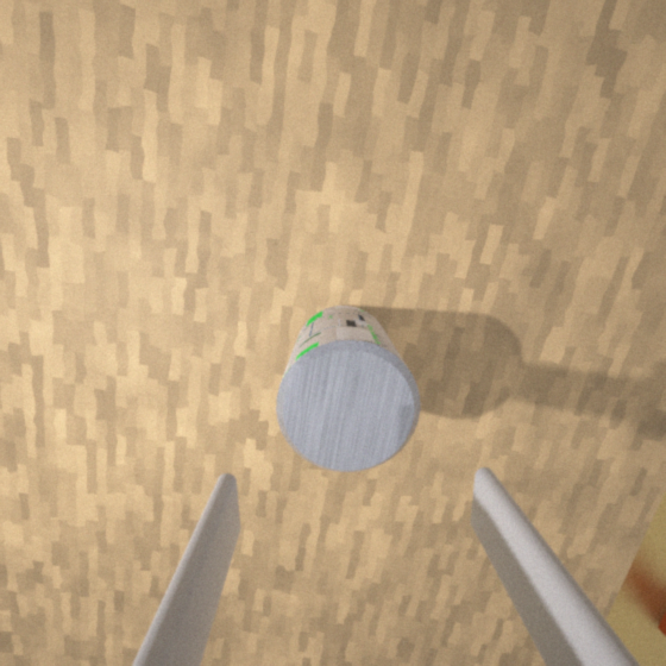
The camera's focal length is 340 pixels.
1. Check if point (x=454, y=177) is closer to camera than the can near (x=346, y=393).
No
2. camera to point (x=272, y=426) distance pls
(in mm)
About 295 mm.
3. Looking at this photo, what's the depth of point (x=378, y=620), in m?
Close to 0.348 m.
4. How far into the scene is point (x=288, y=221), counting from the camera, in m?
Point (x=288, y=221) sits about 0.254 m away.
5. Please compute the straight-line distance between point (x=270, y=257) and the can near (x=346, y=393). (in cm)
Roughly 13.7 cm in a straight line.
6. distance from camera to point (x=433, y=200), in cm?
I'd estimate 25.1 cm.
